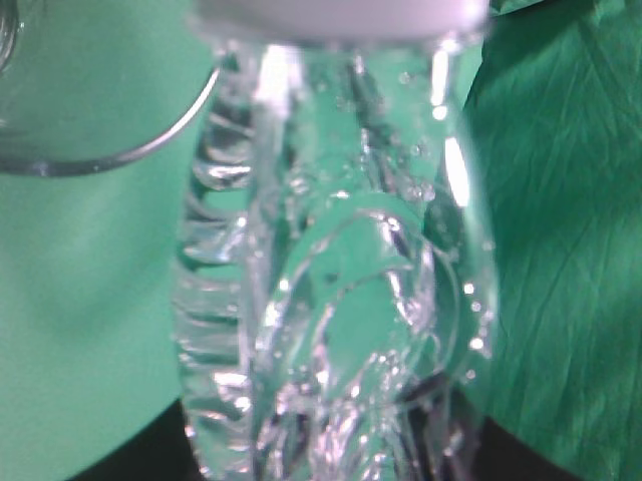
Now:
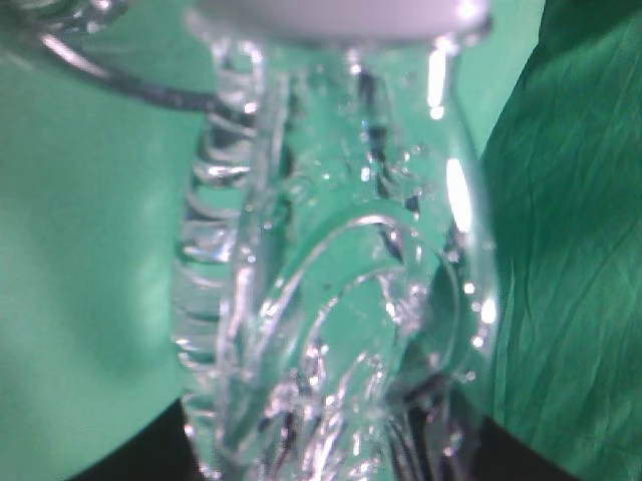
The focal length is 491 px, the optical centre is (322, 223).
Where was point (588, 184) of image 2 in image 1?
[543, 190]
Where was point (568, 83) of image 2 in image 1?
[515, 97]
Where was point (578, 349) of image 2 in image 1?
[549, 349]
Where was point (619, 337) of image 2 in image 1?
[586, 333]
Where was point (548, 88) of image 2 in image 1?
[497, 103]
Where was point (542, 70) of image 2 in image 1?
[490, 87]
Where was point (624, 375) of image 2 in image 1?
[595, 370]
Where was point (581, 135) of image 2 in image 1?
[532, 144]
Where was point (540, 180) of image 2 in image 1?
[498, 190]
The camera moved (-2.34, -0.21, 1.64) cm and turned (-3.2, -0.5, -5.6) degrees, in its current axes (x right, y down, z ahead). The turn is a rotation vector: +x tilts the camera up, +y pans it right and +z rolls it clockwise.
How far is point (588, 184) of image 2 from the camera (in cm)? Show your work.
Same point in image 1: (543, 190)
Lens distortion: small
With the camera's turn undone = (543, 190) rotated by (3.2, 0.5, 5.6) degrees = (553, 184)
Parallax in x = 553 - 588 = -35 px
Pixels from centre = 553 - 322 = 231 px
Depth = (focal length * move right - pixels from centre * move ahead) / parallax = (491 * (-2.34) - 231 * 1.64) / (-35) = (-1148.94 - 378.84) / (-35) = -1527.78 / (-35) = 43.7 cm
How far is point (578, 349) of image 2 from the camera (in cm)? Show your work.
Same point in image 1: (549, 349)
Lens distortion: small
With the camera's turn undone = (549, 349) rotated by (3.2, 0.5, 5.6) degrees = (539, 342)
Parallax in x = 539 - 578 = -39 px
Pixels from centre = 539 - 322 = 217 px
Depth = (focal length * move right - pixels from centre * move ahead) / parallax = (491 * (-2.34) - 217 * 1.64) / (-39) = (-1148.94 - 355.88) / (-39) = -1504.82 / (-39) = 38.6 cm
